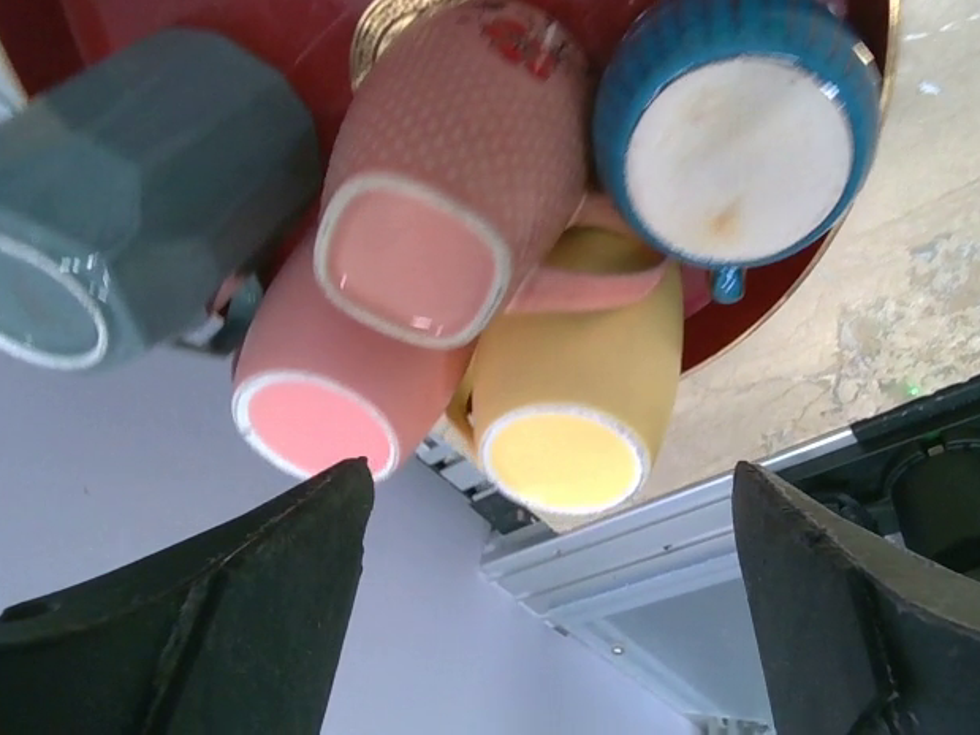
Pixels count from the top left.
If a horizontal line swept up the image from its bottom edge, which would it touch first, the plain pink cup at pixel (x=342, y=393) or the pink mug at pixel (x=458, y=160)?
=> the plain pink cup
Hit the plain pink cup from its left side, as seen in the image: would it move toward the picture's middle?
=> yes
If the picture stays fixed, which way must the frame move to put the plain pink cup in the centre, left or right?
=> left
